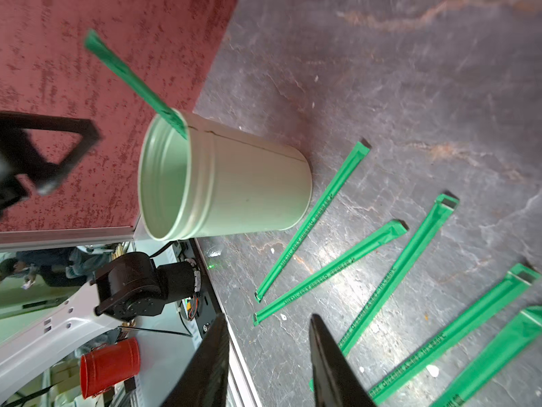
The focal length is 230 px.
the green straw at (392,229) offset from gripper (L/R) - 4 in to the right
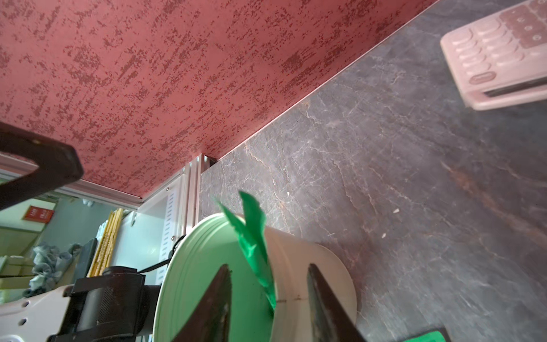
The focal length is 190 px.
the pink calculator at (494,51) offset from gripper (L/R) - 9 in to the right
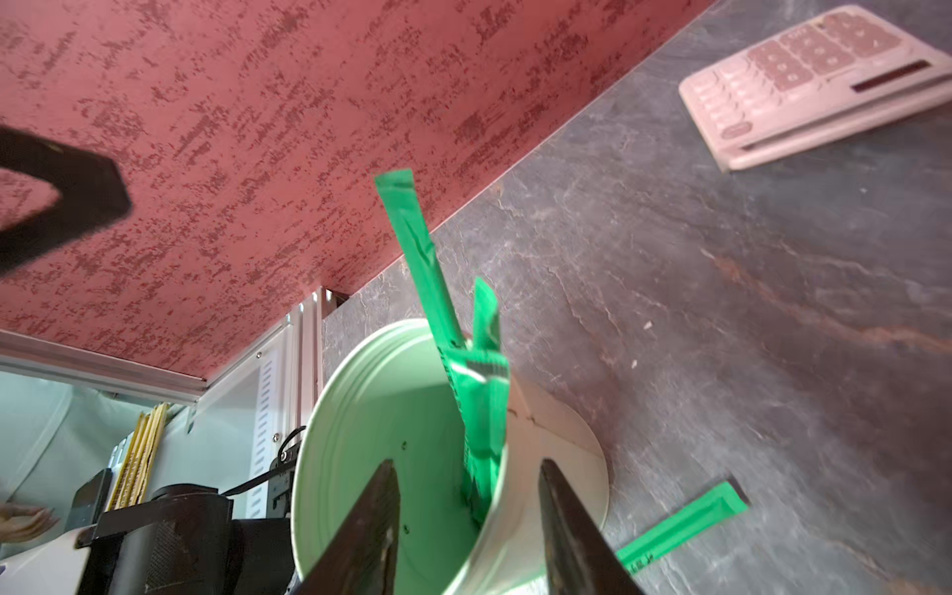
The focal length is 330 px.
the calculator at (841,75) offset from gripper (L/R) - 10 in to the right
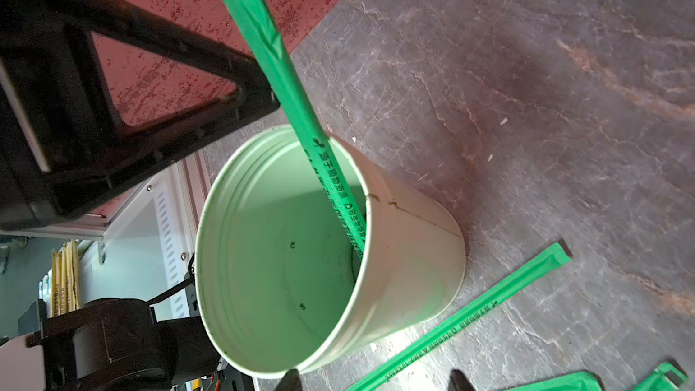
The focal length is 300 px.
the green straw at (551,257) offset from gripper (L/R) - 5 in to the right
